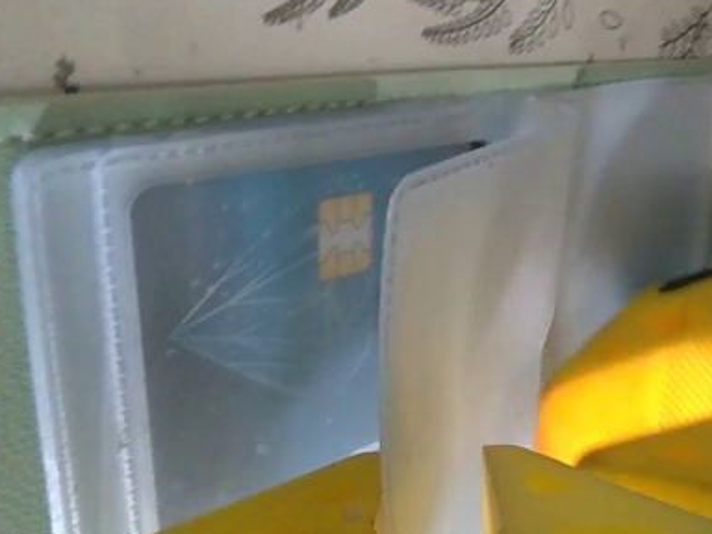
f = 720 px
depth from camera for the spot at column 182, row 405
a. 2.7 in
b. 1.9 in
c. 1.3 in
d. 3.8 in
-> d.
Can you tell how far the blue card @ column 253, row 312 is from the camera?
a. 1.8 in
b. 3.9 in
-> b.
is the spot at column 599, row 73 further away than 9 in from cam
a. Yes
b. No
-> b.
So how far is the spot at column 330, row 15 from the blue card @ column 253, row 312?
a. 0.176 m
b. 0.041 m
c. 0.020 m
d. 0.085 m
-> b.
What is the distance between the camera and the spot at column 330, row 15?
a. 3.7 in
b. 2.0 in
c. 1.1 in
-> a.
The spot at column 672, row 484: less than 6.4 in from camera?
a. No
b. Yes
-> b.
